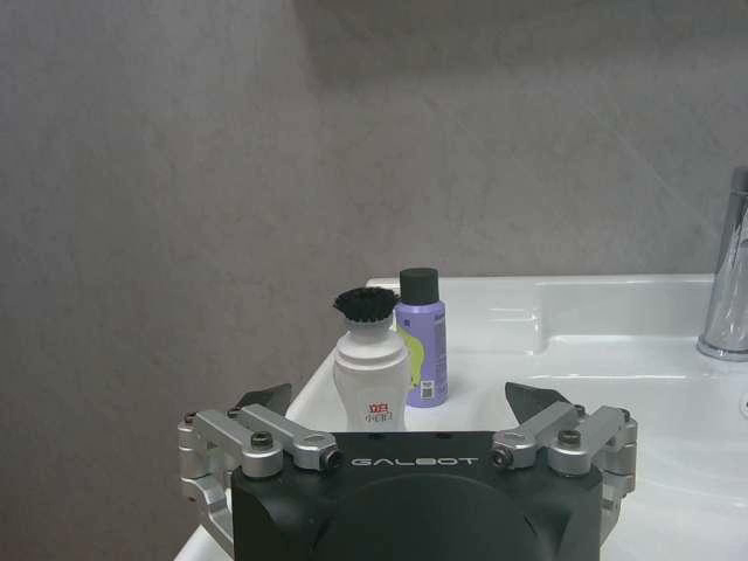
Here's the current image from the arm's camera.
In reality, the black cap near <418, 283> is 3.2 cm wide.
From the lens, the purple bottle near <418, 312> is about 39.2 cm away.
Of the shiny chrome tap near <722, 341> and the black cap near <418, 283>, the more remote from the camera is the shiny chrome tap.
